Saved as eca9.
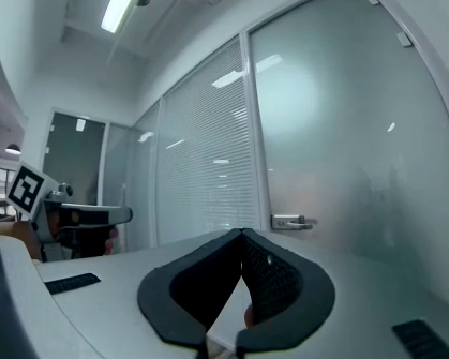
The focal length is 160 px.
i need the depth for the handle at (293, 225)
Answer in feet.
2.3 ft
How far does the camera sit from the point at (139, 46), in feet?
6.6 ft
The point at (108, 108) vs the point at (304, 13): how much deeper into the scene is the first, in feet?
5.2 ft
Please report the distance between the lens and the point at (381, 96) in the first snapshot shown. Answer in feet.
1.3 ft
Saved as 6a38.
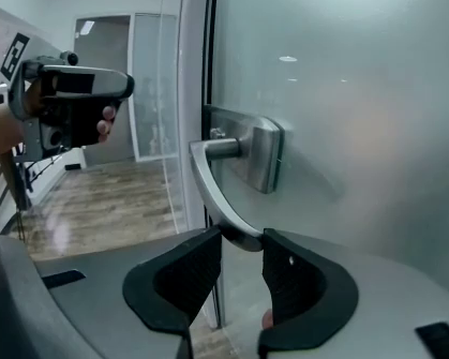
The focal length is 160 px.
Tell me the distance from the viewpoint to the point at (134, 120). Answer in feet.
7.1 ft
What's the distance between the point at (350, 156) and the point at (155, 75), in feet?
8.4 ft
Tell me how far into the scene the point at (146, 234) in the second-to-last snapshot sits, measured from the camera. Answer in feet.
5.8 ft
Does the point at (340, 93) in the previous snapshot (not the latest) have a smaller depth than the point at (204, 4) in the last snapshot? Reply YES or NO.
NO
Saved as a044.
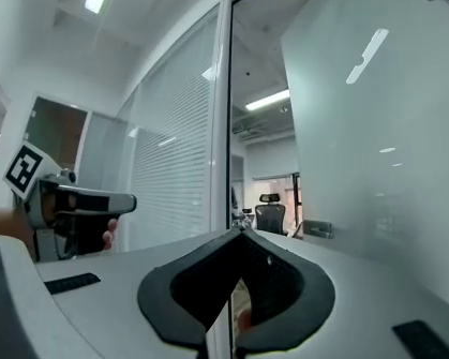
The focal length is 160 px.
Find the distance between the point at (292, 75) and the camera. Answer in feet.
2.7 ft
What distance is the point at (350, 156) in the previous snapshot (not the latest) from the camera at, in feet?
0.3 ft
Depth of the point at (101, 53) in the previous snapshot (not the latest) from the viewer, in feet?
5.0 ft
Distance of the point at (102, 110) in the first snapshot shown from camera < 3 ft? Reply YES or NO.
NO
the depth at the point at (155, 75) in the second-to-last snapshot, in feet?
6.3 ft
